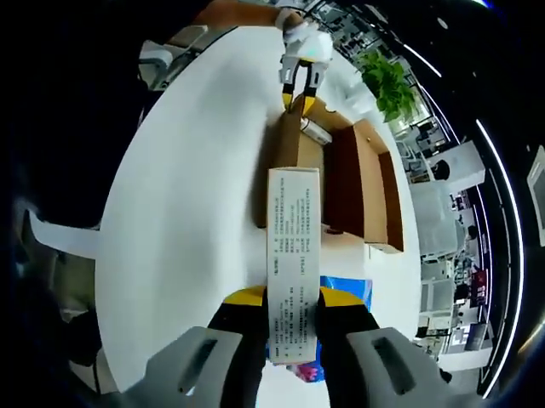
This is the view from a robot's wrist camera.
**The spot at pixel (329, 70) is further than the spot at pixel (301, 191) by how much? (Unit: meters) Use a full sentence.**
From the camera, the spot at pixel (329, 70) is more distant than the spot at pixel (301, 191) by 0.671 meters.

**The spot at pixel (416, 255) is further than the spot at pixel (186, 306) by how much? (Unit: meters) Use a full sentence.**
From the camera, the spot at pixel (416, 255) is more distant than the spot at pixel (186, 306) by 0.541 meters.

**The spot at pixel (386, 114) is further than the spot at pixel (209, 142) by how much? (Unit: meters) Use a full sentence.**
From the camera, the spot at pixel (386, 114) is more distant than the spot at pixel (209, 142) by 0.370 meters.

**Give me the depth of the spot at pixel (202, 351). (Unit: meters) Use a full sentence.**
The distance between the lens and the spot at pixel (202, 351) is 0.046 meters.

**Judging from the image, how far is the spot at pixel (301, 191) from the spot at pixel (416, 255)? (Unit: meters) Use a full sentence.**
Measured point to point, the spot at pixel (301, 191) and the spot at pixel (416, 255) are 0.968 meters apart.

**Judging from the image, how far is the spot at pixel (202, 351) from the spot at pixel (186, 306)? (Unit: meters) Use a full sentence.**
The estimated distance from the spot at pixel (186, 306) to the spot at pixel (202, 351) is 0.190 meters.

